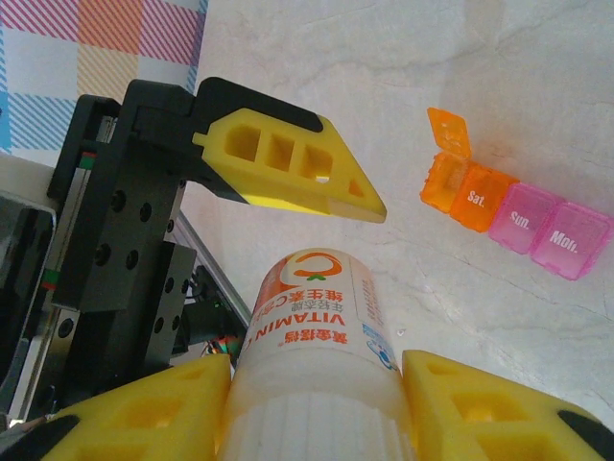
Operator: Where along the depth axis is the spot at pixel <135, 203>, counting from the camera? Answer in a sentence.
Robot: As far as I can tell, the spot at pixel <135, 203> is 4.7 in from the camera.
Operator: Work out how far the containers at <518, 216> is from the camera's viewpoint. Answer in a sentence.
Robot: As far as I can tell, the containers at <518, 216> are 9.0 in from the camera.
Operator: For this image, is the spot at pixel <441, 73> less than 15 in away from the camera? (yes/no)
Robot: yes
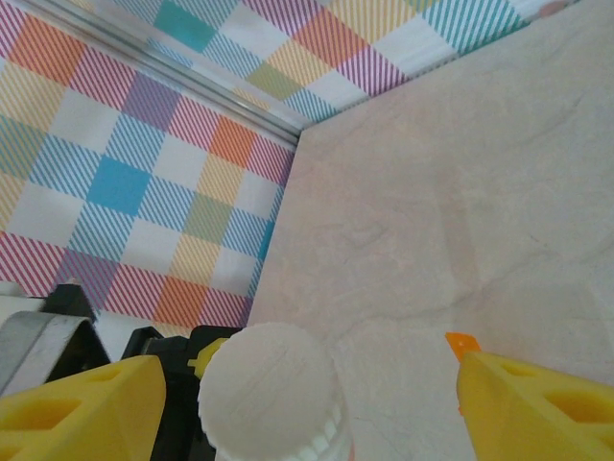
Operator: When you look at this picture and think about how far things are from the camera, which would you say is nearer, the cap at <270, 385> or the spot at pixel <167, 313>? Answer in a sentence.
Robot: In the depth comparison of the cap at <270, 385> and the spot at pixel <167, 313>, the closer one is the cap at <270, 385>.
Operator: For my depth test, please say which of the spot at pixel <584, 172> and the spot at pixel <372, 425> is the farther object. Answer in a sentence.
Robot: Of the spot at pixel <584, 172> and the spot at pixel <372, 425>, the one sitting further away is the spot at pixel <372, 425>.
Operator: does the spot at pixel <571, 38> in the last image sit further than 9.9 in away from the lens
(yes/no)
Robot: yes
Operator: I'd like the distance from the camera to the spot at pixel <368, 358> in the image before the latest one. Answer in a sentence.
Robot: The camera depth at the spot at pixel <368, 358> in the image before the latest one is 3.2 in.
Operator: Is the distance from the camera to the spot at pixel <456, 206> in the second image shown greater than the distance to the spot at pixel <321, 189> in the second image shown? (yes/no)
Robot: no
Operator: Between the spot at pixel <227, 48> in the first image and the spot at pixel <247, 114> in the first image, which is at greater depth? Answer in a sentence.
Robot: Depth comparison of the spot at pixel <227, 48> in the first image and the spot at pixel <247, 114> in the first image: the farther is the spot at pixel <227, 48> in the first image.
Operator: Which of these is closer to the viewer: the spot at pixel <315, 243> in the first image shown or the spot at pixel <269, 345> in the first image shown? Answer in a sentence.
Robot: For the spot at pixel <315, 243> in the first image shown versus the spot at pixel <269, 345> in the first image shown, closer to the camera is the spot at pixel <269, 345> in the first image shown.
